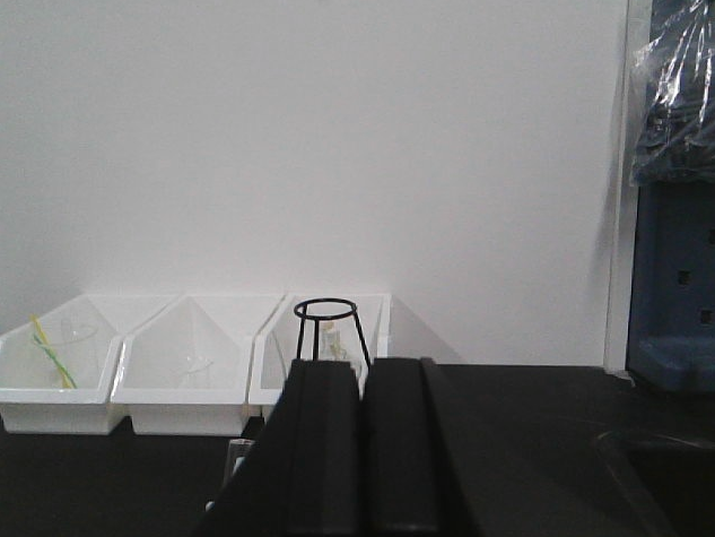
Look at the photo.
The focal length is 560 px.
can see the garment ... False
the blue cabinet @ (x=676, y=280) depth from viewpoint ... 29.8 inches
